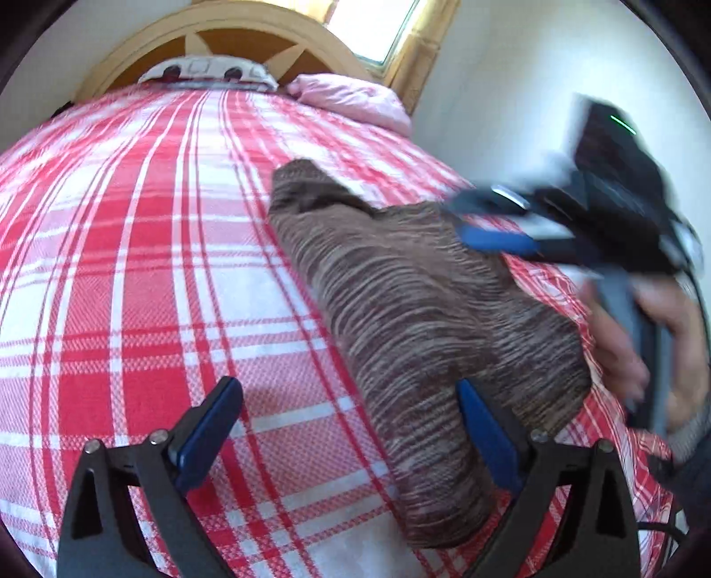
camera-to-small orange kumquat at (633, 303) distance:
not in the image
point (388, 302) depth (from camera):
5.3 inches
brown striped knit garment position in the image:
(422, 311)
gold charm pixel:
no gold charm in view
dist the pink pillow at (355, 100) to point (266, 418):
49.9 inches
